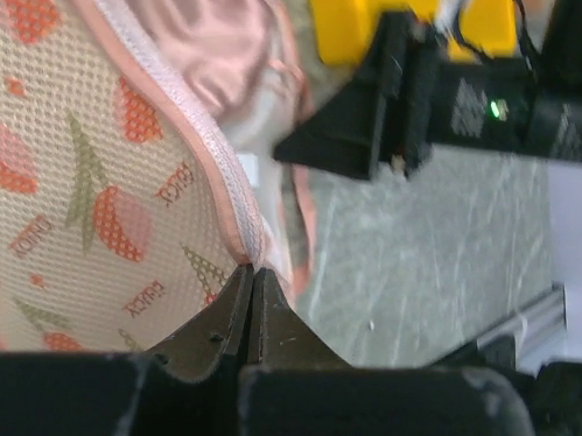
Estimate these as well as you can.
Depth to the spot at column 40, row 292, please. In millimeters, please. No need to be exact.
185mm
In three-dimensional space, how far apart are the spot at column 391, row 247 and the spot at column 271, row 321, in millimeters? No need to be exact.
379mm
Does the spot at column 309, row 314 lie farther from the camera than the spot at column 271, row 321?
yes
